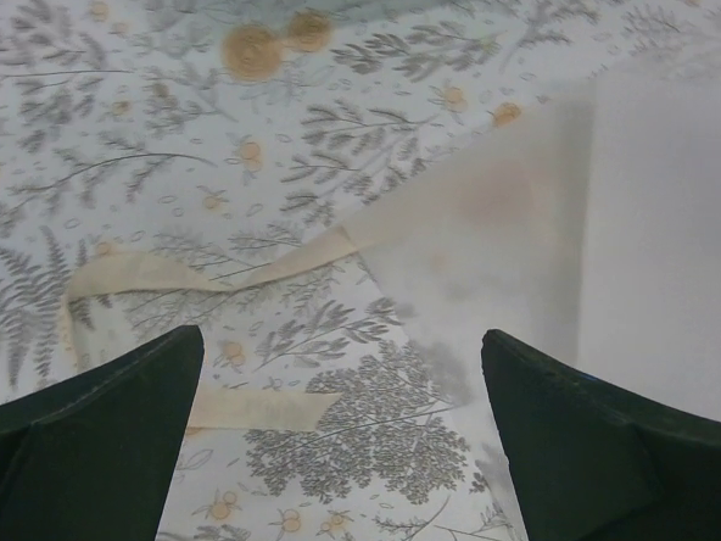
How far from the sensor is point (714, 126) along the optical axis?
0.319 metres

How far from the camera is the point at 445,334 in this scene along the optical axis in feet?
1.023

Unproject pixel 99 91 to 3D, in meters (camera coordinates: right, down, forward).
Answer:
(-0.176, -0.120, 0.315)

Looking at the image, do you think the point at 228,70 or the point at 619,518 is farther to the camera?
the point at 228,70

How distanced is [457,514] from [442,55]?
30.1 cm

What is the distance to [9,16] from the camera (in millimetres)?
316

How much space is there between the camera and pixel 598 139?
0.317 metres

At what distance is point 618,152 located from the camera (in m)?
0.317

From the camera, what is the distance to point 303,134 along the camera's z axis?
0.315m

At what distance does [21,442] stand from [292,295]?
0.247m

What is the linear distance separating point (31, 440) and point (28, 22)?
0.361m

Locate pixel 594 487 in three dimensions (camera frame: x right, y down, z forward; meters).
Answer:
(0.041, 0.038, 0.083)

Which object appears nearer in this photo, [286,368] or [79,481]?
[79,481]

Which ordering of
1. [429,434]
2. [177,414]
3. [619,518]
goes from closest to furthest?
[619,518], [177,414], [429,434]

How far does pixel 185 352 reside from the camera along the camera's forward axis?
0.436 ft

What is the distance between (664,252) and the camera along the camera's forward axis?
315mm

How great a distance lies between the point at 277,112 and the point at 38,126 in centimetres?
16.2

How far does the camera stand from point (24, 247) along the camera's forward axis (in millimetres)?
310

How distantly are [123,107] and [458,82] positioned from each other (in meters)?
0.223

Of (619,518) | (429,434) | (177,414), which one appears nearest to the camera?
(619,518)

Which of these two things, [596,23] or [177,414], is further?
[596,23]

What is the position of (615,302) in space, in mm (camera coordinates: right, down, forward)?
(166, 21, 314)

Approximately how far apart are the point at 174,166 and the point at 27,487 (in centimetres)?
27.7
